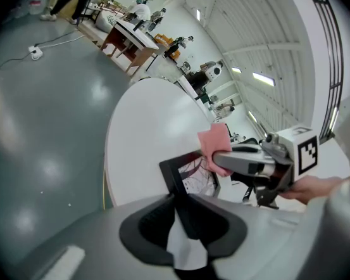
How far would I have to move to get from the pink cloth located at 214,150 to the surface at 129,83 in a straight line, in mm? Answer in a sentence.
The pink cloth located at 214,150 and the surface at 129,83 sit about 1427 millimetres from each other.
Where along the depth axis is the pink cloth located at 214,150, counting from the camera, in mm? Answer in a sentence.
The pink cloth located at 214,150 sits 163 millimetres from the camera.
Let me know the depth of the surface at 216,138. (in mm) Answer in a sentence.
The surface at 216,138 is at a depth of 159 millimetres.
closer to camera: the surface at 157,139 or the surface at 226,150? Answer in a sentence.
Weighing the surface at 157,139 against the surface at 226,150 for camera distance, the nearer is the surface at 157,139.
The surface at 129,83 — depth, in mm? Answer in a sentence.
The surface at 129,83 lies at roughly 1144 millimetres from the camera.
